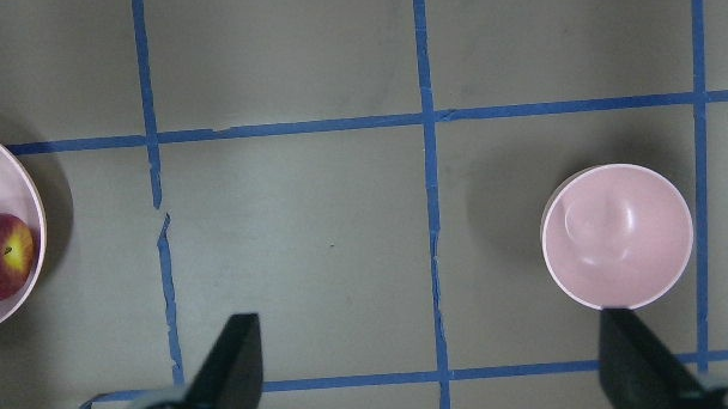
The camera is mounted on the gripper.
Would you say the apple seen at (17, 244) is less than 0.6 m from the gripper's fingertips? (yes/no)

Yes.

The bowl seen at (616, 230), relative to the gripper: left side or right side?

Right.

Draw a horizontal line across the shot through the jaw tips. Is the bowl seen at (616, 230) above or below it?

Above.

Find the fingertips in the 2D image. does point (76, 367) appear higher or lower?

Lower.

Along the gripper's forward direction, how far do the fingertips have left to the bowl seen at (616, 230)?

32.5 cm.

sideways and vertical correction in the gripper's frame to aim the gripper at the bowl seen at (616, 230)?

18.8 cm to the right, then 7.0 cm down.

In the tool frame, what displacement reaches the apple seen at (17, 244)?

32.6 cm to the left, then 7.6 cm down, then 29.7 cm forward.

